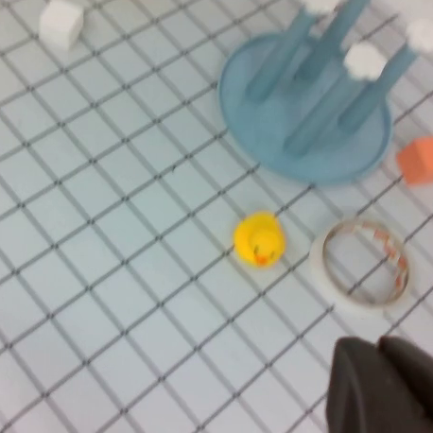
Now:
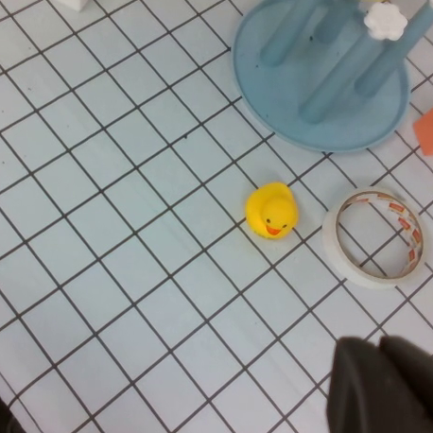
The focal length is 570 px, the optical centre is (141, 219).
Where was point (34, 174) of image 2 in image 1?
[25, 206]
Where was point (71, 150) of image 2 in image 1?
[61, 183]
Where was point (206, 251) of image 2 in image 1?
[195, 280]
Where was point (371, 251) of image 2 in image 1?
[358, 278]
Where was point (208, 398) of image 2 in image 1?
[199, 426]
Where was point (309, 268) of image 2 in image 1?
[297, 295]
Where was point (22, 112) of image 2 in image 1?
[11, 146]
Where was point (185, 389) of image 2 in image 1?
[176, 419]
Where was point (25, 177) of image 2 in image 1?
[16, 209]
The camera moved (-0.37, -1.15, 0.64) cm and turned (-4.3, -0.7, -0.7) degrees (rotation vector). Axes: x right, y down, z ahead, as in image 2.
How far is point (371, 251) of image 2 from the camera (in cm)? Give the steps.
In image 1: (358, 278)
Lens distortion: small
Corrected for the turn = (358, 278) rotated by (4.3, 0.7, 0.7) degrees = (364, 238)
Parallax in y = 238 - 251 = -13 px
Pixels from centre = 238 - 219 = 19 px
Depth = (focal length * move down - pixels from centre * move ahead) / parallax = (570 * (-1.15) - 19 * 0.64) / (-13) = (-655.5 - 12.16) / (-13) = -667.66 / (-13) = 51.4 cm
